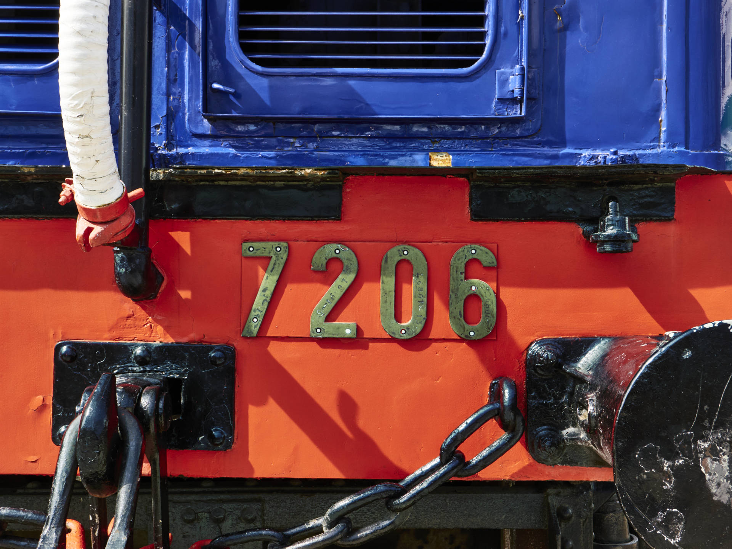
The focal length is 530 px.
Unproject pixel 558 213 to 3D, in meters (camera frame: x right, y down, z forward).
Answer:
(0.47, -0.15, 1.32)

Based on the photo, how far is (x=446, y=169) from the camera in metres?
1.29

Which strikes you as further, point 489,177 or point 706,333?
point 489,177

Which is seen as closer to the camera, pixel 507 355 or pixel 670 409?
pixel 670 409

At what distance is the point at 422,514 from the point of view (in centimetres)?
143

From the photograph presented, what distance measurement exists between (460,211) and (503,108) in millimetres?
267

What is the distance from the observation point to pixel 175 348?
1301mm

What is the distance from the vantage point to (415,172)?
131cm

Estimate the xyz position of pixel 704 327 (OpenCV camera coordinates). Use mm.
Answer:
(640, 100, 1008)

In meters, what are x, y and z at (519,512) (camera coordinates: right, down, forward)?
(0.41, 0.63, 1.42)

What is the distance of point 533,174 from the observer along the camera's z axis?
127 centimetres

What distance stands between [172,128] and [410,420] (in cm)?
93

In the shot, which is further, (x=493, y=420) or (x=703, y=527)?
(x=493, y=420)

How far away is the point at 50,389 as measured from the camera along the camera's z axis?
4.31ft

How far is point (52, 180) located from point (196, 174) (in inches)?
14.8

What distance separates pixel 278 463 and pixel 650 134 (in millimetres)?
1218

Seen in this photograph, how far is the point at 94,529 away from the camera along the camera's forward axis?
1108 millimetres

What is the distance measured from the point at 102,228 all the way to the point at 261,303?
1.29ft

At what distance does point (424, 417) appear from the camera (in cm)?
131

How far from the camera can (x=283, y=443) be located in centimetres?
131

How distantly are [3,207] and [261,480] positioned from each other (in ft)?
3.16
